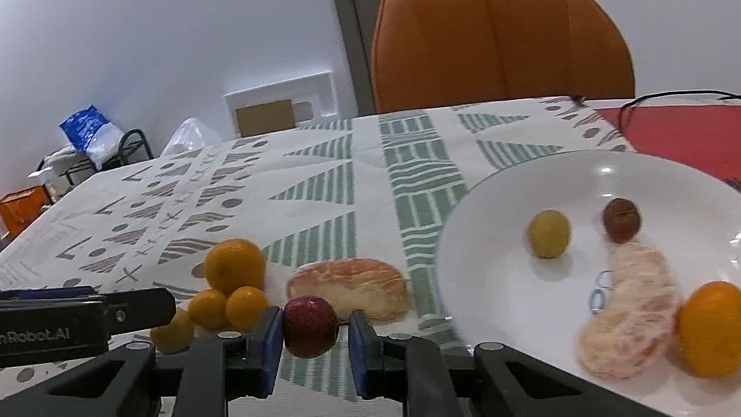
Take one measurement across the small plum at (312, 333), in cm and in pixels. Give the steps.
Actual size ≈ 2.0 cm
Opposite edges: (312, 295), (312, 358)
Size in the image = 358 - 295 = 63 px
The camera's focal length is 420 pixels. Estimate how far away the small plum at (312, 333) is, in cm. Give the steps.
Distance = focal length × actual size / size in the image = 420 × 2.0 / 63 = 13.3 cm
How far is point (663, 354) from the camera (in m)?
0.128
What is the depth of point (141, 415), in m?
0.071
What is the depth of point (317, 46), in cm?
156.8
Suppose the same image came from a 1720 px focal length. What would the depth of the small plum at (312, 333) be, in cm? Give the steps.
Distance = focal length × actual size / size in the image = 1720 × 2.0 / 63 = 54.6 cm
